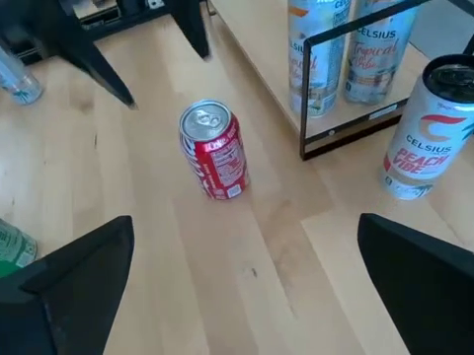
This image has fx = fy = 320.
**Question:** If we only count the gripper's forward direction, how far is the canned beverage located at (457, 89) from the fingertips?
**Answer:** 15.8 centimeters

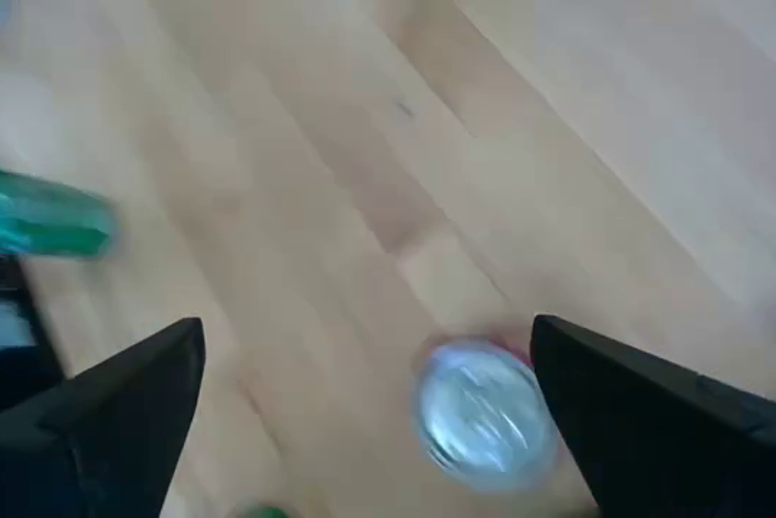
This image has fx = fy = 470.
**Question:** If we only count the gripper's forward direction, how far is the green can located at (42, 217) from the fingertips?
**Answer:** 25.9 centimeters

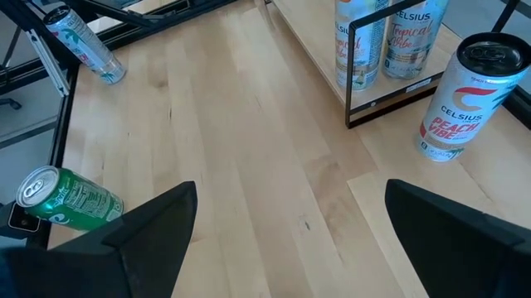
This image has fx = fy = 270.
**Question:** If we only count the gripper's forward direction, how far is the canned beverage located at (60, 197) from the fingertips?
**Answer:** 18.6 centimeters

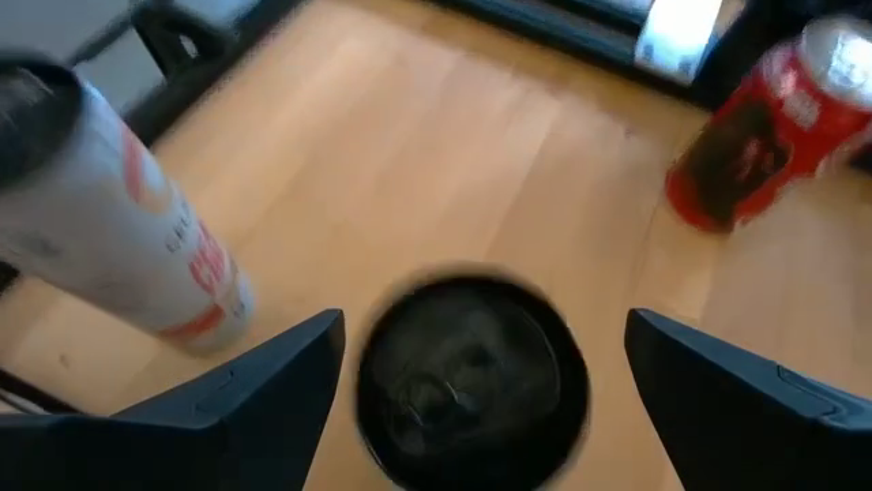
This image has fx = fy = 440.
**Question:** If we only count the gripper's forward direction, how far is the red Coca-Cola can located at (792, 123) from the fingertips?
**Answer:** 13.1 centimeters

